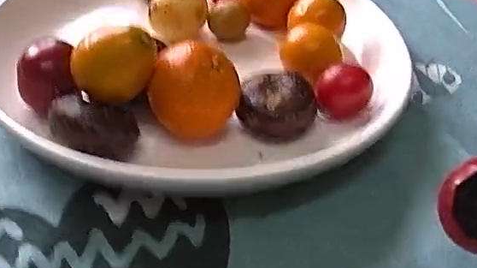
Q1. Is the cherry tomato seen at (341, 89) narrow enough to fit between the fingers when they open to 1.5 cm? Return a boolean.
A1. false

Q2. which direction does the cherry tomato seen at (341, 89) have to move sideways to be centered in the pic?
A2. left

